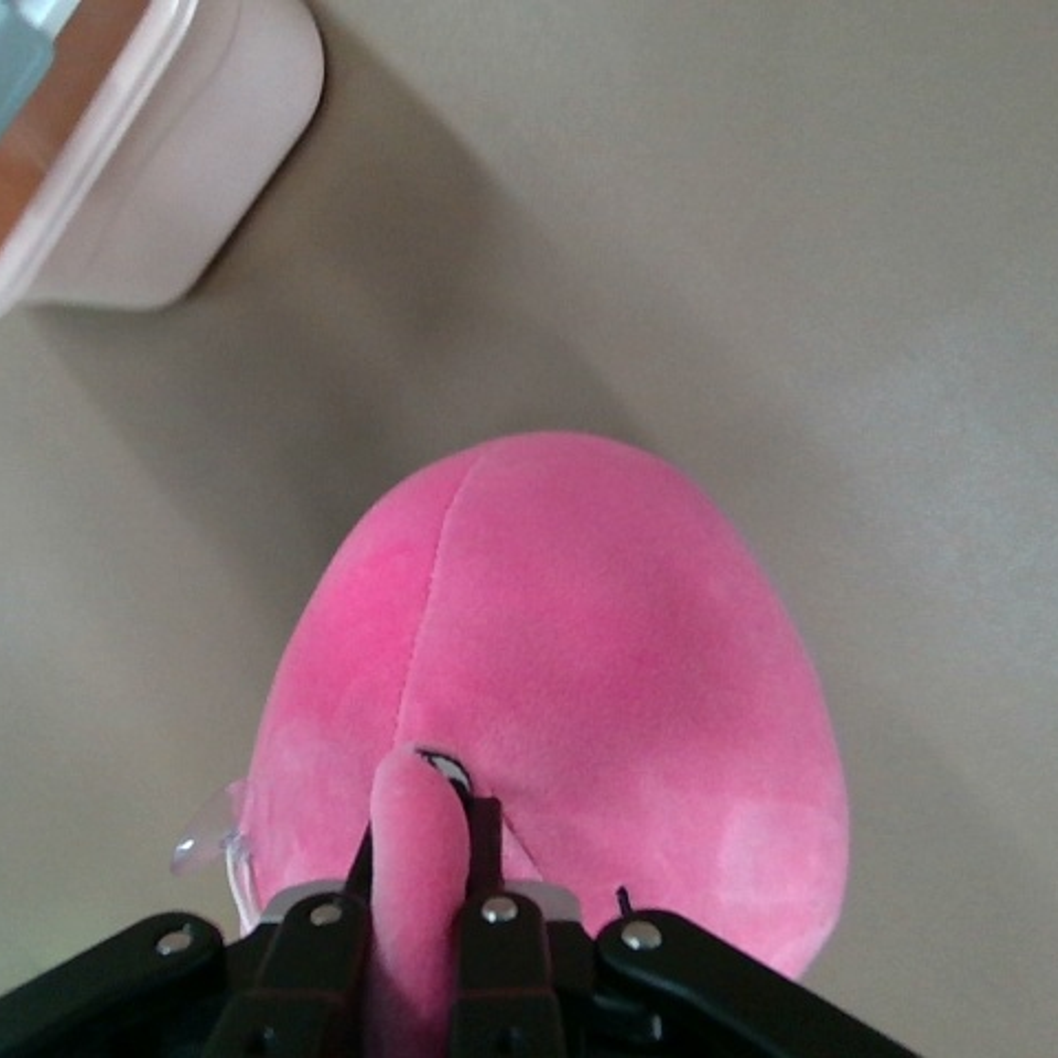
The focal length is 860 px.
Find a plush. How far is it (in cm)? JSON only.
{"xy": [547, 616], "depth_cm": 17.9}
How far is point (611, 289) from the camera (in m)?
0.415
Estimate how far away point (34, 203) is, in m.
0.351
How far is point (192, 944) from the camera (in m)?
0.108
